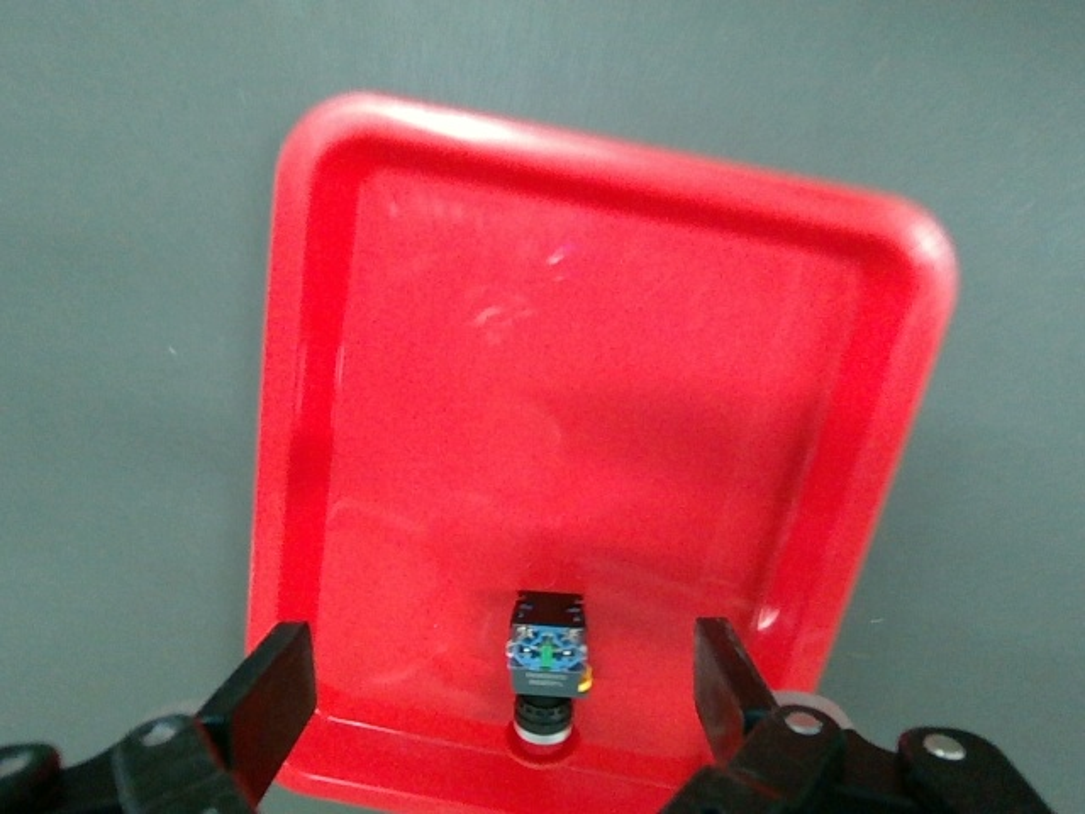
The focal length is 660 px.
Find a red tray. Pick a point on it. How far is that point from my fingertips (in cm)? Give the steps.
Where the fingertips would meet: at (506, 662), depth ≈ 16.4 cm
Red tray: at (619, 373), depth ≈ 29.5 cm
Forward = object depth - fingertip depth = 29.5 - 16.4 = 13.1 cm
Right of the fingertips ≈ 4.3 cm
Down from the fingertips ≈ -8.0 cm
Total distance = √(forward² + right² + down²) = √(13.1² + 4.3² + (-8.0)²) = 15.9 cm
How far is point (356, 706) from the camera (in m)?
0.357
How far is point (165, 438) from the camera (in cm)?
31.9
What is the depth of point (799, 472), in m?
0.303
